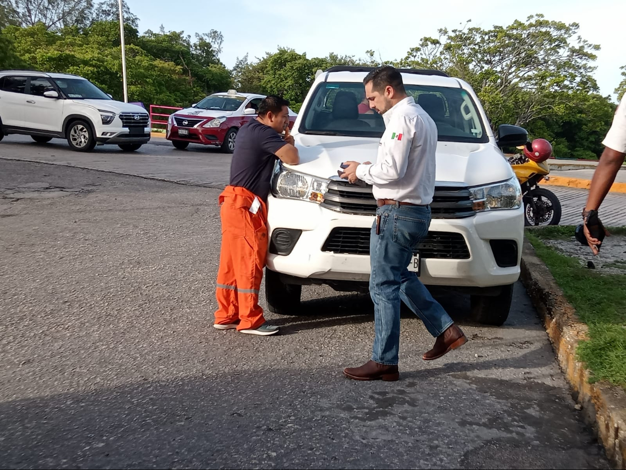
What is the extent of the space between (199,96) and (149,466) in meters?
56.8

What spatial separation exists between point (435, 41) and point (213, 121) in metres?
25.2

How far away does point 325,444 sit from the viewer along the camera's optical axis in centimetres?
312

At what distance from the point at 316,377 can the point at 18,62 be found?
37.5 metres

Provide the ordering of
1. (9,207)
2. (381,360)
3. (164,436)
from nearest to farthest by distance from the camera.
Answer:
(164,436)
(381,360)
(9,207)

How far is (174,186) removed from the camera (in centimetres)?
1158

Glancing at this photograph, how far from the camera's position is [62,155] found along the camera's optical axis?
49.2ft

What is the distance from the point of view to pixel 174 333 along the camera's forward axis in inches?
185

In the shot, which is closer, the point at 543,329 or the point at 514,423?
the point at 514,423

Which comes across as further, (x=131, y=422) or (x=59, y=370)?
(x=59, y=370)

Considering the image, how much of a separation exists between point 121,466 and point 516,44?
1561 inches

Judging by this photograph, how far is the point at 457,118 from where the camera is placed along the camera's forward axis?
6.04 metres

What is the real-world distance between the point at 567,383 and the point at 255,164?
8.14 ft

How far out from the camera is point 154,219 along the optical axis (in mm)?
8688

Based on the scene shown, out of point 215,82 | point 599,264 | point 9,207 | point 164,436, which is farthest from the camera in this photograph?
point 215,82

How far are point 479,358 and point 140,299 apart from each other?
270 cm

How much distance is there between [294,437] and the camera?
10.4 ft

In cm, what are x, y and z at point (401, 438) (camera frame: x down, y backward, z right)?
(97, -322, 42)

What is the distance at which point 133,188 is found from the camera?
434 inches

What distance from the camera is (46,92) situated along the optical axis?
1627 cm

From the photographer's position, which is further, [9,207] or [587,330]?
[9,207]

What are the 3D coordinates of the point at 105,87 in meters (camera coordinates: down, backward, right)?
(-9.67, -44.09, -13.56)

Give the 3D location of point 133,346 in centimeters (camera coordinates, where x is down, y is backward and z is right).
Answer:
(73, -439, -117)
